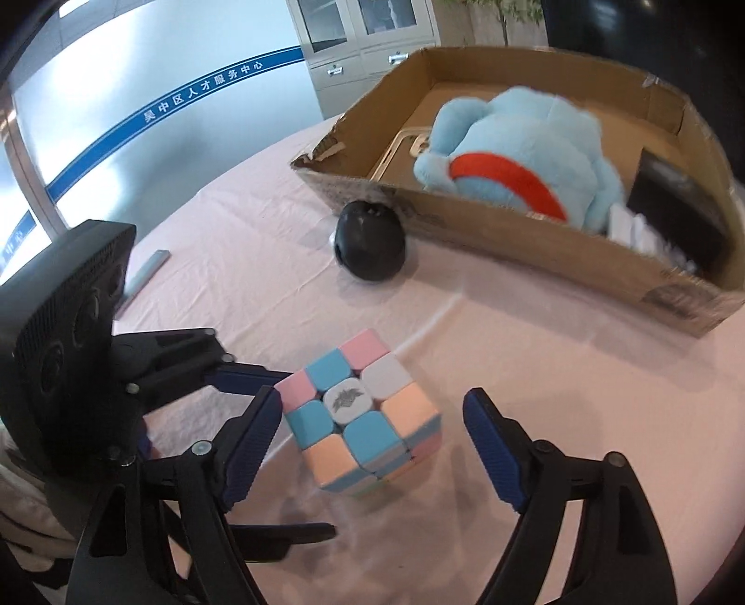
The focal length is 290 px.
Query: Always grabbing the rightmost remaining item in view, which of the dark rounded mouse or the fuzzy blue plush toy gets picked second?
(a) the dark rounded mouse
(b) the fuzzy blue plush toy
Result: a
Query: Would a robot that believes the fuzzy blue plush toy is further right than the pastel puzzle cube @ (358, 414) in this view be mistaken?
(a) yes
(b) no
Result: b
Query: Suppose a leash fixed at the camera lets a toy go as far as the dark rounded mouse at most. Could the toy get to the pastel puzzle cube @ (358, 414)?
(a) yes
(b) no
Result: a
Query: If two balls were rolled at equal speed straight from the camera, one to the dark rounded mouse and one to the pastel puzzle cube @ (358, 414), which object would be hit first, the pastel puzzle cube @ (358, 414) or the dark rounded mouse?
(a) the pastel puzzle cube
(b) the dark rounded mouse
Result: a
